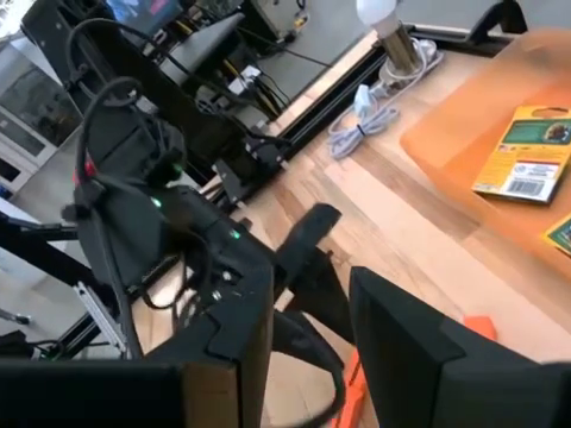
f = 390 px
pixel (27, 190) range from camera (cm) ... 448.4
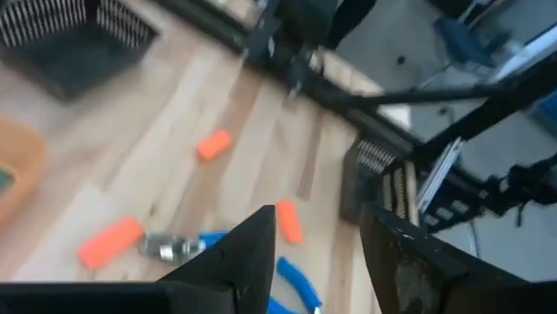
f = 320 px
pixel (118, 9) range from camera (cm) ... 42.9
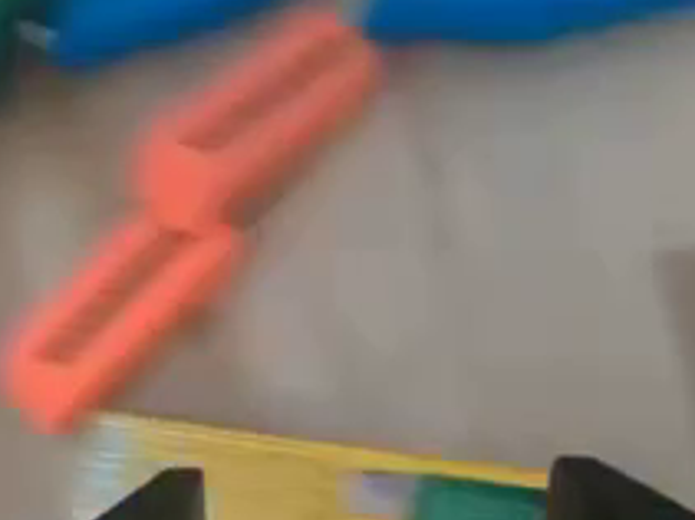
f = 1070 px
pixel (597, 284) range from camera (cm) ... 22.4
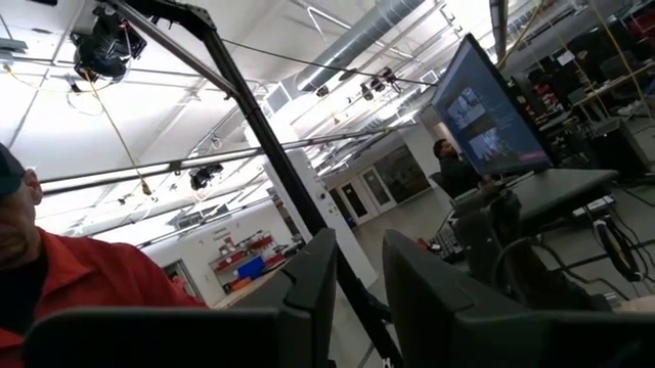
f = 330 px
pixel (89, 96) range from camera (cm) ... 278.2
